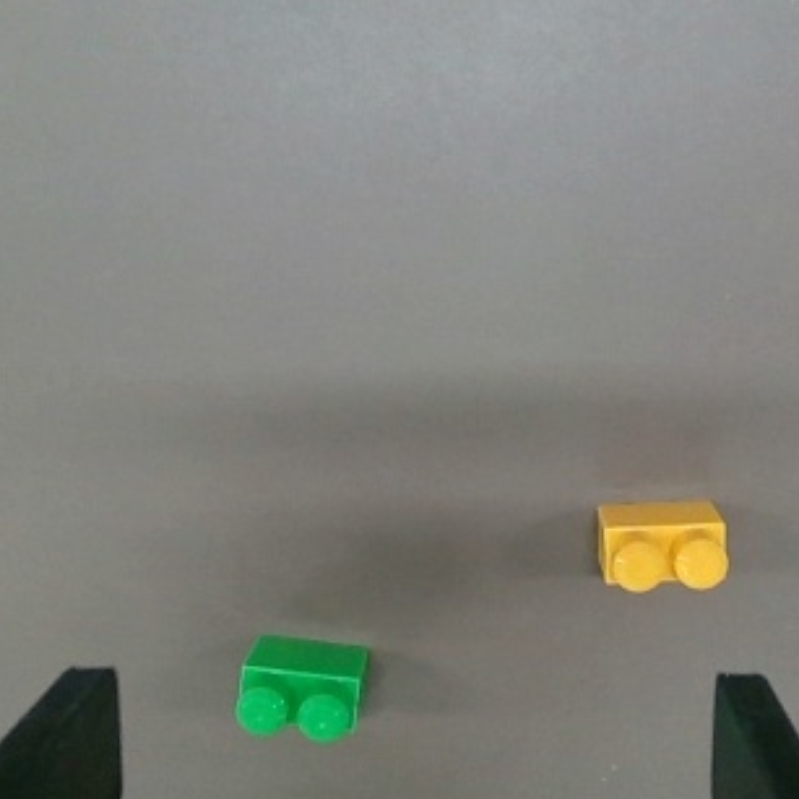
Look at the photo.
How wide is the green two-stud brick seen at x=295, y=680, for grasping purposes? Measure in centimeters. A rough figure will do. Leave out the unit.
4
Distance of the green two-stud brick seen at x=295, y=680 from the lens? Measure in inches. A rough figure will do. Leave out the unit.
21
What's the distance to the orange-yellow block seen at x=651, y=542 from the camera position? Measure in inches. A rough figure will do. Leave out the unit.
20
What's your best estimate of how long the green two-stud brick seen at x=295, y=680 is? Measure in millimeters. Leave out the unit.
64
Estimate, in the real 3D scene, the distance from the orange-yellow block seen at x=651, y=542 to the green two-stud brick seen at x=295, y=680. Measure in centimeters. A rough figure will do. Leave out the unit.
20
